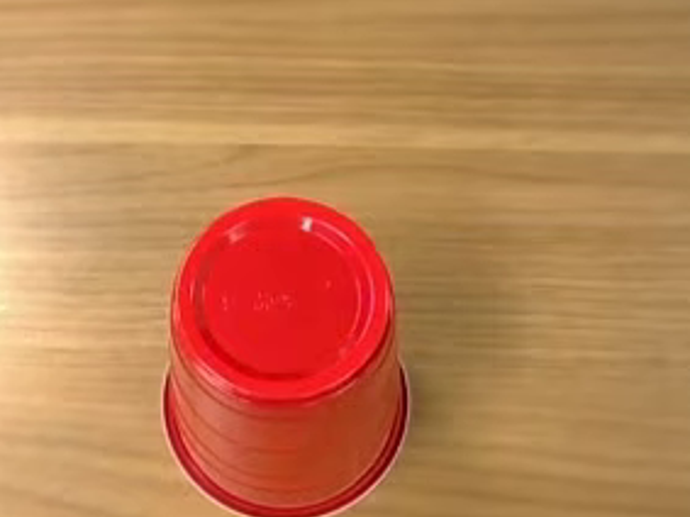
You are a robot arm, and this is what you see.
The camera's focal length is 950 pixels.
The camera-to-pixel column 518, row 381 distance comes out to 38.0 centimeters.
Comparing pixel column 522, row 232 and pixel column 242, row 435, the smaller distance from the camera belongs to pixel column 242, row 435.
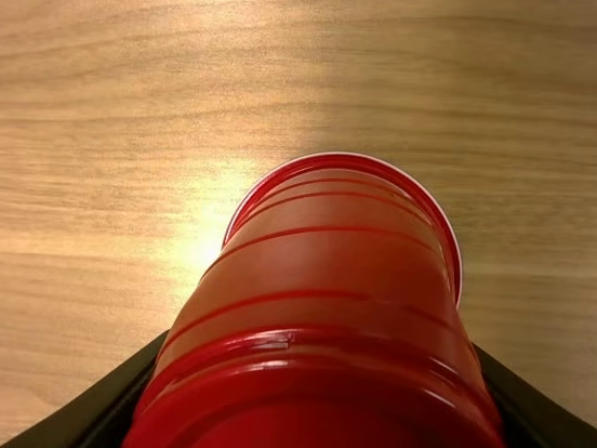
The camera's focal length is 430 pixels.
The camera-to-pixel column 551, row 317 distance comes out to 16.4 centimeters.
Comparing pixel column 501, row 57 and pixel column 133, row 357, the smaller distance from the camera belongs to pixel column 133, row 357.
